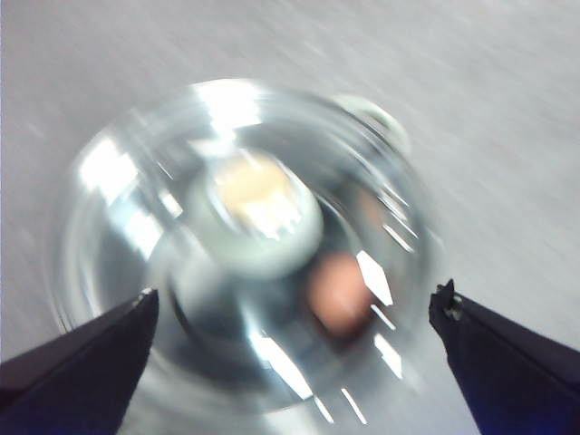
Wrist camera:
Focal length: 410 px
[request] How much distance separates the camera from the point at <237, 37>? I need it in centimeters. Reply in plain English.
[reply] The point at <237, 37> lies at roughly 52.1 centimeters from the camera.
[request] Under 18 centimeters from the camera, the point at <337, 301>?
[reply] nope
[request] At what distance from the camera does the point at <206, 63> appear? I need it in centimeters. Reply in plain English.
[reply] The point at <206, 63> sits 49.7 centimeters from the camera.
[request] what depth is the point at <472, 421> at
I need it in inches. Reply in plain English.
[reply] Relative to the camera, the point at <472, 421> sits at a depth of 14.2 inches.
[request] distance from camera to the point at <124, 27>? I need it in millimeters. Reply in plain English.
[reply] Seen from the camera, the point at <124, 27> lies at a depth of 509 millimeters.
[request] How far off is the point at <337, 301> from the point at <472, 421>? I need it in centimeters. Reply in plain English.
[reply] Going straight from the point at <472, 421> to the point at <337, 301> covers 17.1 centimeters.
